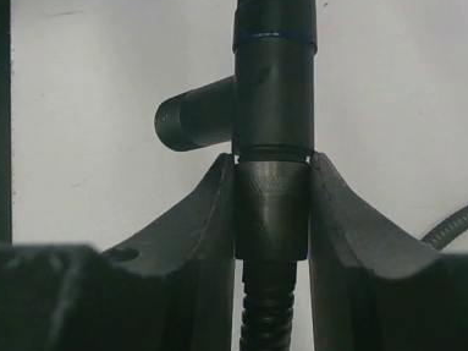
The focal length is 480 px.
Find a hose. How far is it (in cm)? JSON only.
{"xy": [268, 324], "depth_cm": 12.6}
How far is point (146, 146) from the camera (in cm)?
34.6
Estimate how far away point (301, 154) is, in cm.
13.3
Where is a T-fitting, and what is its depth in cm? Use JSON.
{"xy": [276, 66], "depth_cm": 13.5}
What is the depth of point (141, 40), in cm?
40.2
